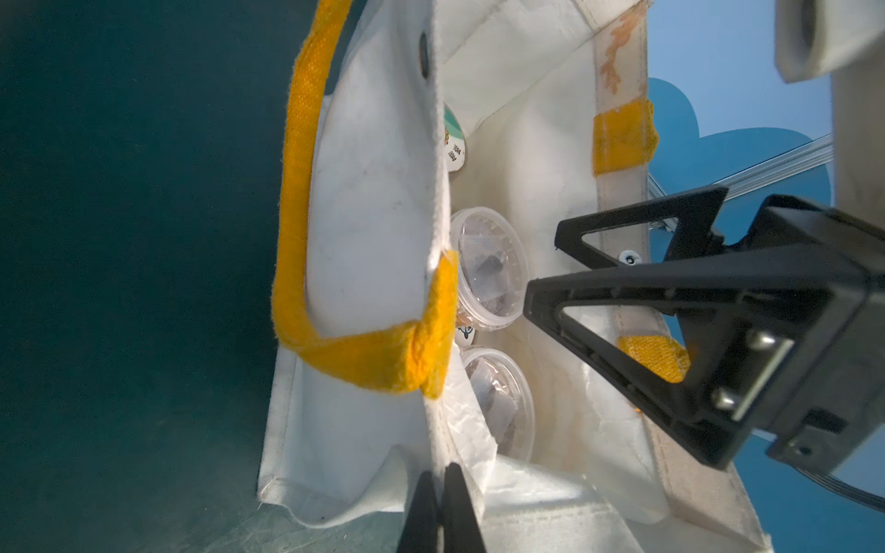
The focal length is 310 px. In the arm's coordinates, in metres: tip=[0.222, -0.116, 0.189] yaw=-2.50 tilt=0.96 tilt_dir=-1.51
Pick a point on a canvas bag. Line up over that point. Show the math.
Canvas bag: at (527, 66)
Spot straight below the gripper: (438, 461)
Error right in the picture ~ 0.093 m
Error up in the picture ~ 0.228 m
Picture right, in the arm's axes = (cos(yaw), sin(yaw)) = (cos(-2.50), sin(-2.50)) = (-0.801, -0.598)
Picture up, in the arm's axes = (-sin(yaw), cos(yaw)) = (0.598, -0.801)
Move = error right * picture right + error up * picture up = 0.093 * (-0.801, -0.598) + 0.228 * (0.598, -0.801) = (0.062, -0.238) m
Target = tip + move = (0.222, -0.116) + (0.062, -0.238) = (0.284, -0.354) m
Distance to move = sqrt(0.062**2 + (-0.238)**2) = 0.246 m
Lined up before the move (within 0.02 m)? 0.246 >= 0.02, so no
